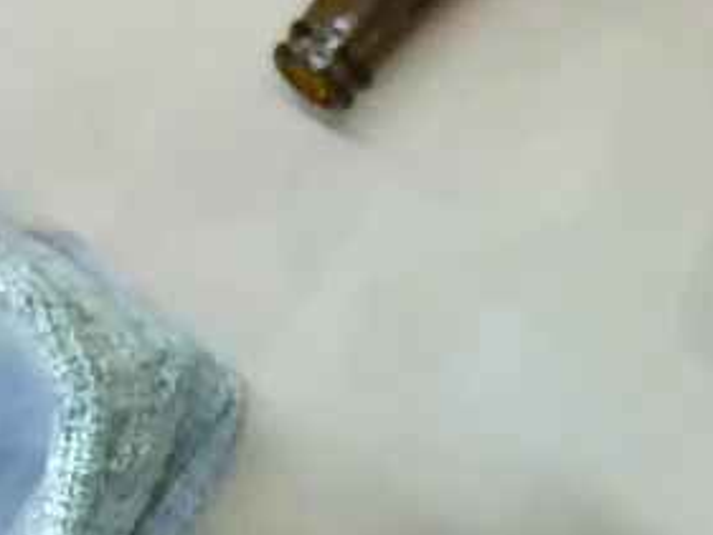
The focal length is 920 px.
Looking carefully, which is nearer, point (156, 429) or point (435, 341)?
point (156, 429)

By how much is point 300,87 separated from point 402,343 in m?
0.075

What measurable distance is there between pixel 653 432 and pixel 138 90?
17.9 cm

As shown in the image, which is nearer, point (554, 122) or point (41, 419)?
point (41, 419)

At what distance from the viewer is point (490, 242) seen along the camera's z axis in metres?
0.257

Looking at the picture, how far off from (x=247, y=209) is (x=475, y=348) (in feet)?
0.245

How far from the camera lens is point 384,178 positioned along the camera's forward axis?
0.858ft

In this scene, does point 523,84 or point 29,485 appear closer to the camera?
point 29,485

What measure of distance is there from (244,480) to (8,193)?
110mm

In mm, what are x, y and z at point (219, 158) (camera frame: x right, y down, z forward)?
(-39, -31, 264)

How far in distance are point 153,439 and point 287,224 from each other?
9.1cm

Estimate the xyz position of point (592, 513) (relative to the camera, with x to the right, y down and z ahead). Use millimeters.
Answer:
(64, 67, 242)

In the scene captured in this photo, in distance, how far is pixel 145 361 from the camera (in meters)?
0.184

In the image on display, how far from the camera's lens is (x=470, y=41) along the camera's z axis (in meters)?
0.270

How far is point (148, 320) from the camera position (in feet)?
0.824

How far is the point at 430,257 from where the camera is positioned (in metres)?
0.257

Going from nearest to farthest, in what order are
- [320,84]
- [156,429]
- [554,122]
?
[156,429] → [320,84] → [554,122]

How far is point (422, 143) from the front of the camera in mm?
264

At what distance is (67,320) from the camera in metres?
0.144

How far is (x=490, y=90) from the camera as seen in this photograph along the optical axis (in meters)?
0.267

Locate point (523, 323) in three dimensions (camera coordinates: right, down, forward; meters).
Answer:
(0.046, 0.015, 0.253)

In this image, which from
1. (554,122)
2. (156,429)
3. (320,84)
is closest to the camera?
(156,429)
